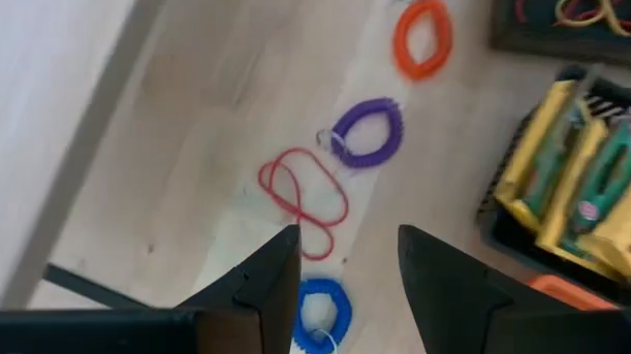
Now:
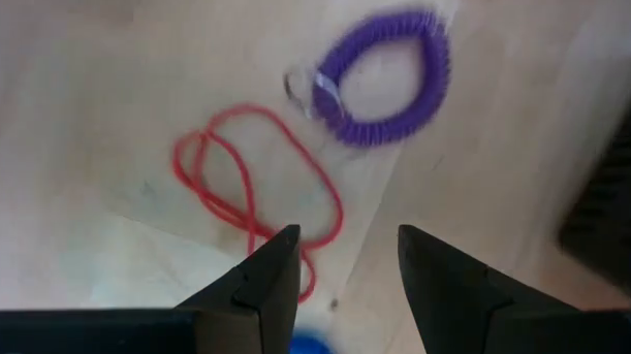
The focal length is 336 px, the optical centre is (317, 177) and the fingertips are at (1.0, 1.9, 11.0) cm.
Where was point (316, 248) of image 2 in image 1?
[334, 225]
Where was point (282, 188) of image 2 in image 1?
[315, 192]
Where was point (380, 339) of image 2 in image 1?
[374, 282]
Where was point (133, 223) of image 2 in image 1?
[234, 213]
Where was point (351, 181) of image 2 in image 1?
[353, 187]
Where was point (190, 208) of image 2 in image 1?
[266, 203]
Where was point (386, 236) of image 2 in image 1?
[375, 218]
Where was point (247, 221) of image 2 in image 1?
[296, 210]
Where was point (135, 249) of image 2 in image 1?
[234, 227]
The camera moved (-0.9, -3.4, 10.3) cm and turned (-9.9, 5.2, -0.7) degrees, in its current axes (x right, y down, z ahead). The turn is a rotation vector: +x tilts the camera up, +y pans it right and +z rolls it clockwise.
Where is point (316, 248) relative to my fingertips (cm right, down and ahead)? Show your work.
In image 1: (334, 225)
Lens distortion: small
Without the rotation = (334, 225) rotated by (9.9, -5.2, 0.7) degrees = (303, 167)
Disparity in y = 167 − 248 = -81 px
Pixels from centre = 167 − 177 = -10 px
Depth = (focal length × move down − pixels from centre × move ahead) / disparity = (336 × (-3.4) − (-10) × 10.3) / (-81) = (-1142.4 − (-103)) / (-81) = -1039.4 / (-81) = 12.8 cm
Right of the camera = (x − centre x) × depth / focal length = (316 − 317) × 12.8 / 336 = 0.0 cm
Down from the camera = (y − centre y) × depth / focal length = (248 − 177) × 12.8 / 336 = 2.7 cm
From the fingertips = (right, down, depth) − fingertips = (0.0, 2.7, 12.8) − (1.0, 1.9, 11.0) = (-1.0, 0.8, 1.8) cm
Between the fingers? maybe
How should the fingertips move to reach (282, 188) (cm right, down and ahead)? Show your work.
In image 1: (315, 192)
Lens distortion: small
Without the rotation = (315, 192) rotated by (9.9, -5.2, 0.7) degrees = (284, 133)
Disparity in y = 133 − 188 = -55 px
Pixels from centre = 133 − 177 = -44 px
Depth = (focal length × move down − pixels from centre × move ahead) / disparity = (336 × (-3.4) − (-44) × 10.3) / (-55) = (-1142.4 − (-453.2)) / (-55) = -689.2 / (-55) = 12.5 cm
Right of the camera = (x − centre x) × depth / focal length = (282 − 317) × 12.5 / 336 = -1.3 cm
Down from the camera = (y − centre y) × depth / focal length = (188 − 177) × 12.5 / 336 = 0.4 cm
From the fingertips = (right, down, depth) − fingertips = (-1.3, 0.4, 12.5) − (1.0, 1.9, 11.0) = (-2.3, -1.5, 1.5) cm
Between the fingers? no
